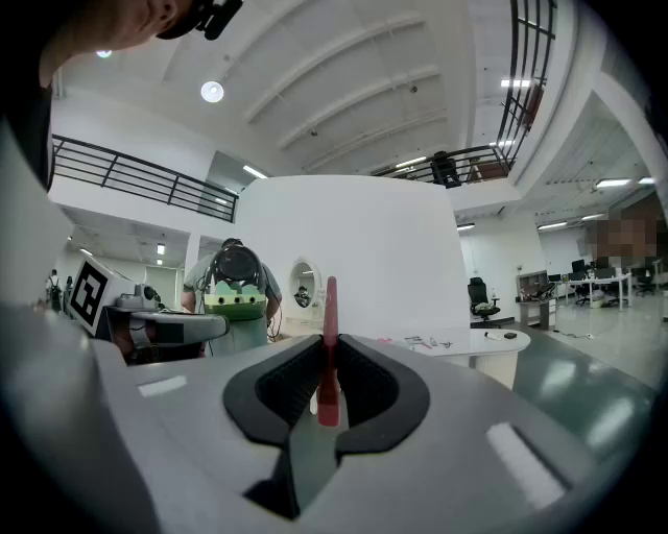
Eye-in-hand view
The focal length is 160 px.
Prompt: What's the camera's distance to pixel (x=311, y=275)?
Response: ~191.8 centimetres

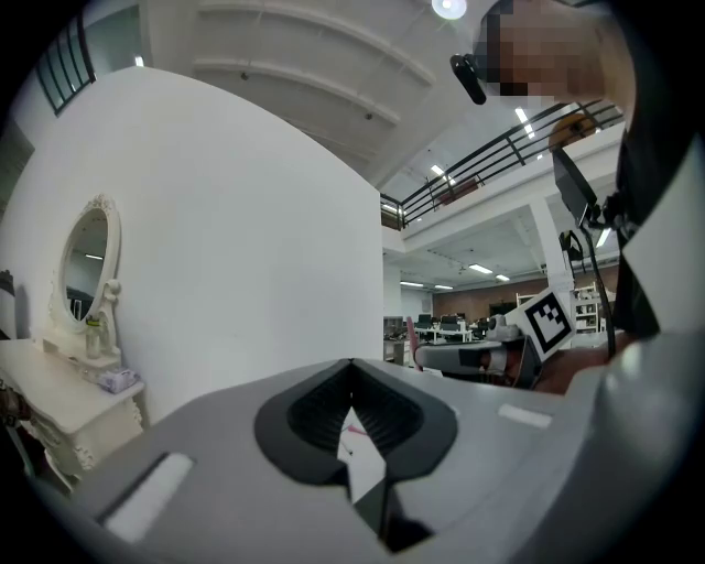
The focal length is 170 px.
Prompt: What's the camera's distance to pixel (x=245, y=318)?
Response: ~64.9 centimetres

